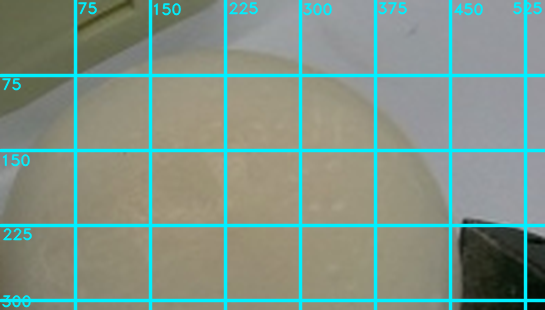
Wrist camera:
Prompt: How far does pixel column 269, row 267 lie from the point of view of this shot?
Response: 2.9 inches

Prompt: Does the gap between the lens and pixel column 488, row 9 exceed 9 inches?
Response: no

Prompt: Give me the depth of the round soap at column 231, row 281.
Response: 2.8 inches

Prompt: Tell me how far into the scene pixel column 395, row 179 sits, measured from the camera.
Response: 3.2 inches

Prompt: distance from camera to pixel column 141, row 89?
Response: 3.3 inches

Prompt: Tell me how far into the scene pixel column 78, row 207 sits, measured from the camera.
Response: 2.9 inches

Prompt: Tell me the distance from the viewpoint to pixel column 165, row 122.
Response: 3.1 inches

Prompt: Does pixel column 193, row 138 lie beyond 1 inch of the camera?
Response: yes

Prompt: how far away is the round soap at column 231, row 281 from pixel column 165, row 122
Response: 0.9 inches

